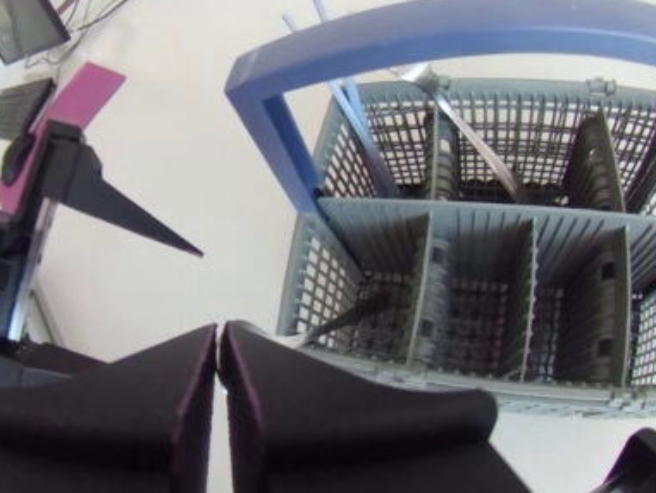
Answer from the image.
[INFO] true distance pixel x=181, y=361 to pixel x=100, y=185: 13.2 cm.
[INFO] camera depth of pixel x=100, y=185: 16.0 cm.
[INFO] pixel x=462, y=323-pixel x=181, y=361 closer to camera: Pixel x=181, y=361.
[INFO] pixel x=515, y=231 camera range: 17.8 cm.
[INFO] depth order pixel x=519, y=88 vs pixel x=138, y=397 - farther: Pixel x=519, y=88.
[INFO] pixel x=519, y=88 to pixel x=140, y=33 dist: 70.6 cm.
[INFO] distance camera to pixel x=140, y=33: 61.4 cm.
